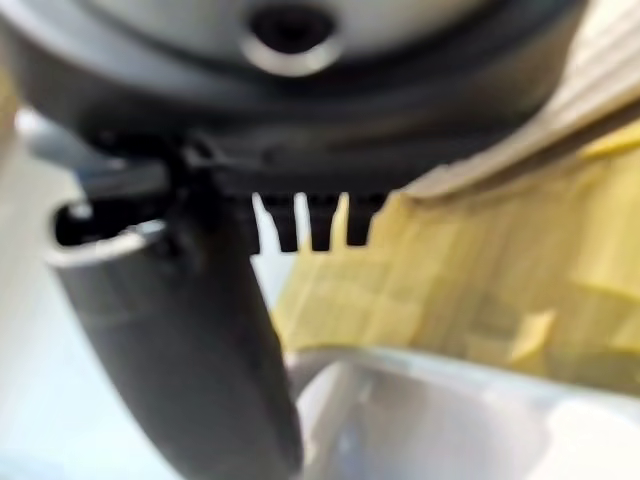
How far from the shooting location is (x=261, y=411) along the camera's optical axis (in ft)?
0.257

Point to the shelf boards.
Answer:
[490, 271]

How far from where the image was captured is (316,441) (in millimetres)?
166

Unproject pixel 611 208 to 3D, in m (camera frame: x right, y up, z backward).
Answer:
(0.096, 0.014, -0.097)

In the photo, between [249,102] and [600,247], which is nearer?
[249,102]

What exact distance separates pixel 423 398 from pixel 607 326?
68 mm

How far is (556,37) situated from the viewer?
0.044 metres

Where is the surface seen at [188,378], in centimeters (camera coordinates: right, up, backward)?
(-2.8, -2.8, -6.6)

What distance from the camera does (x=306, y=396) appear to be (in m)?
0.170

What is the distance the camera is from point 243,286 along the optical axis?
69mm

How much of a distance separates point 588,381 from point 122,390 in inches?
4.89

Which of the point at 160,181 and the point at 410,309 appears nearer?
the point at 160,181

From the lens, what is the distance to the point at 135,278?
54 millimetres

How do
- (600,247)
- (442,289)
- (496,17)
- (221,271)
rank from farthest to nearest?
1. (442,289)
2. (600,247)
3. (221,271)
4. (496,17)

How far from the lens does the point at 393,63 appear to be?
0.146ft

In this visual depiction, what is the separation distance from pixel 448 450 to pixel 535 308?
63mm

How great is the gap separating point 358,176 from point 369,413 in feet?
0.443

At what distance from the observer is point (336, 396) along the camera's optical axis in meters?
0.170
